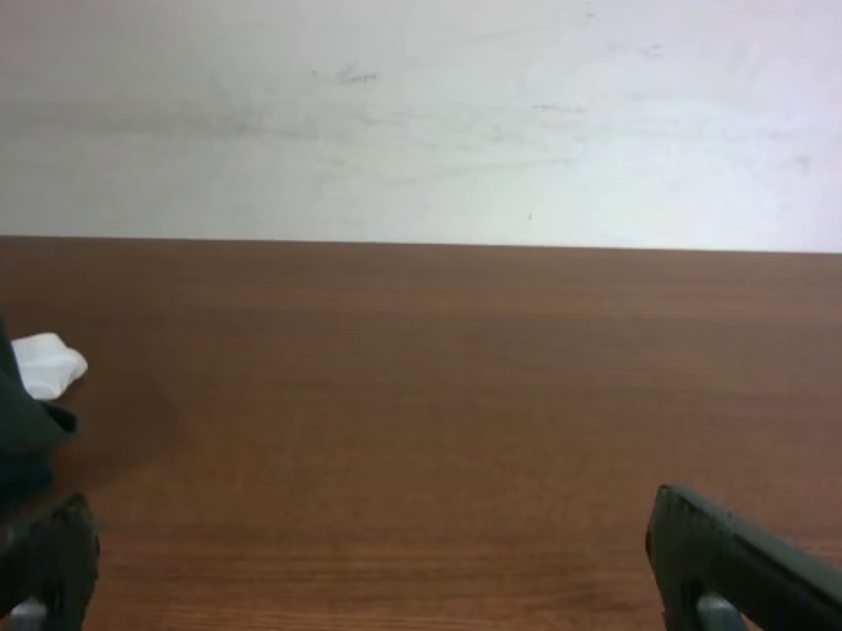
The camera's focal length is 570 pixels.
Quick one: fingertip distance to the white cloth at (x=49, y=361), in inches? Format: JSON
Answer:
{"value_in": 14.0}
